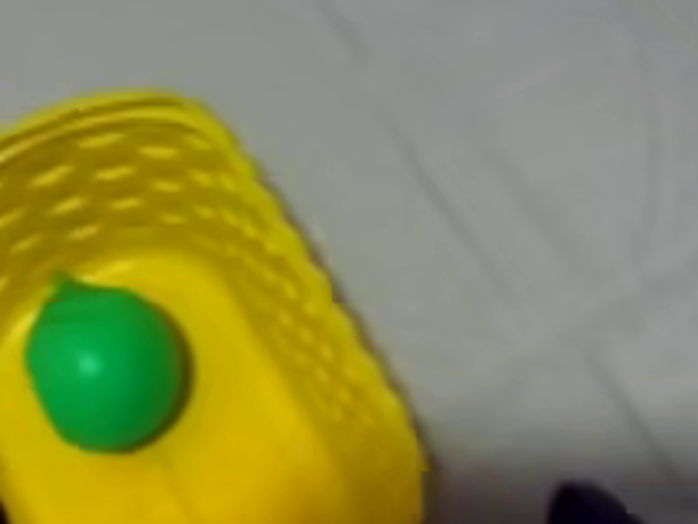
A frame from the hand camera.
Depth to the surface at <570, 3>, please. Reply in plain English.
The surface at <570, 3> lies at roughly 0.460 meters from the camera.
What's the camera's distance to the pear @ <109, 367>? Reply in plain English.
The depth of the pear @ <109, 367> is 0.384 meters.
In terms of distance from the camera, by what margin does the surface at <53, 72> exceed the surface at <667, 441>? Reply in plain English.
The front-to-back separation from the surface at <667, 441> back to the surface at <53, 72> is 0.090 meters.
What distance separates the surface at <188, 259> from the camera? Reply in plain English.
As far as I can tell, the surface at <188, 259> is 0.434 meters from the camera.
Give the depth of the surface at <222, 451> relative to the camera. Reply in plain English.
The distance between the lens and the surface at <222, 451> is 0.408 meters.
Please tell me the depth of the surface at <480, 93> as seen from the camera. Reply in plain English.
The camera is separated from the surface at <480, 93> by 0.450 meters.
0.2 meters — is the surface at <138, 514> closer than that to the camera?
no
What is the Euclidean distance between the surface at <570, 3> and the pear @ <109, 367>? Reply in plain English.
The distance from the surface at <570, 3> to the pear @ <109, 367> is 0.264 meters.
